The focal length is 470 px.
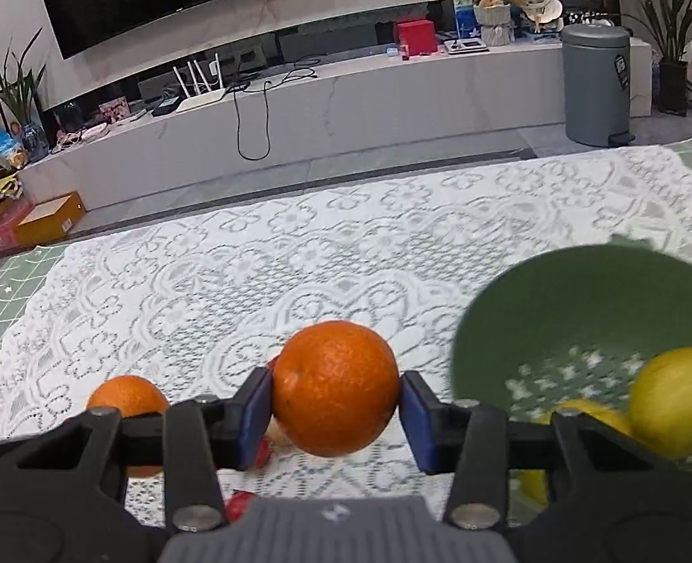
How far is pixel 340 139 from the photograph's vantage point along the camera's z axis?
173.9cm

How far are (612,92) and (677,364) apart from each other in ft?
4.832

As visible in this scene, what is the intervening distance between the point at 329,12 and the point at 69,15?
1132 millimetres

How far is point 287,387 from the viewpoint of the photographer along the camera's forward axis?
0.434 ft

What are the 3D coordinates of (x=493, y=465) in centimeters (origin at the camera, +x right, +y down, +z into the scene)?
(2.5, 3.1, 7.4)

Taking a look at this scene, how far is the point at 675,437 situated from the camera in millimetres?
205

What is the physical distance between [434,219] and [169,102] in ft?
5.453

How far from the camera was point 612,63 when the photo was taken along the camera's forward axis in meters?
1.251

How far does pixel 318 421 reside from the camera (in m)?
0.128

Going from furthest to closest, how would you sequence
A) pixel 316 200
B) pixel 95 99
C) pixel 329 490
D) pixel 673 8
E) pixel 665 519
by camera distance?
pixel 95 99 → pixel 673 8 → pixel 316 200 → pixel 329 490 → pixel 665 519

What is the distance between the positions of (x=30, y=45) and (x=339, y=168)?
161.2cm

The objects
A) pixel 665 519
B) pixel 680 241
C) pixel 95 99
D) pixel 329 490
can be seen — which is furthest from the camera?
pixel 95 99

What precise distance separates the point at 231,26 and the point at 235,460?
1984 mm

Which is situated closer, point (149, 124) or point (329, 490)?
point (329, 490)

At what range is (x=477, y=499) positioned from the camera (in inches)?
2.49

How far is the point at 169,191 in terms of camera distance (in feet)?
6.184

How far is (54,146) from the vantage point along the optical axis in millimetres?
1943

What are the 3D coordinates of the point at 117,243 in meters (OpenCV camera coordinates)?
(-0.332, -0.054, 0.635)

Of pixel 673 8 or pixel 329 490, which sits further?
pixel 673 8

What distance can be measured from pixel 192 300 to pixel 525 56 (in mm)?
1547

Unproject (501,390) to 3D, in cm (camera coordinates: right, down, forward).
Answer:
(10.1, 7.1, 29.3)

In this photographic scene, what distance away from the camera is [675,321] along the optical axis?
26.1 cm

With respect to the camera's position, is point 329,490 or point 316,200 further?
point 316,200
